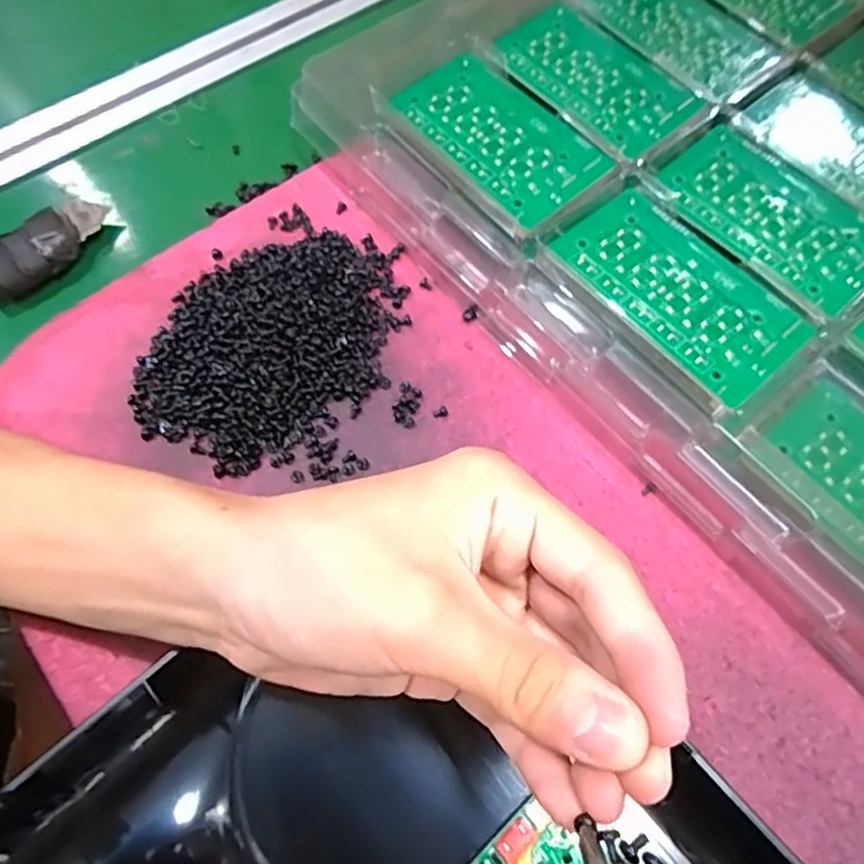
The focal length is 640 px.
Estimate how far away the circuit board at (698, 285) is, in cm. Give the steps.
Endpoints: (590, 214), (774, 373)
True size ~ 10.6 cm
Size in pixels = sqrt((774 - 590)**2 + (373 - 214)**2) = 243 px
Depth = focal length * true size / size in pixels = 640 * 10.6 / 243 = 27.9 cm
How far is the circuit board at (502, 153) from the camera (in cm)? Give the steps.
Endpoints: (429, 72), (571, 200)
True size ~ 9.3 cm
Size in pixels = sqrt((571 - 429)**2 + (200 - 72)**2) = 191 px
Depth = focal length * true size / size in pixels = 640 * 9.3 / 191 = 31.2 cm
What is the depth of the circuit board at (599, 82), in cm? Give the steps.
Endpoints: (520, 24), (671, 133)
True size ~ 9.6 cm
Size in pixels = sqrt((671 - 520)**2 + (133 - 24)**2) = 186 px
Depth = focal length * true size / size in pixels = 640 * 9.6 / 186 = 33.0 cm
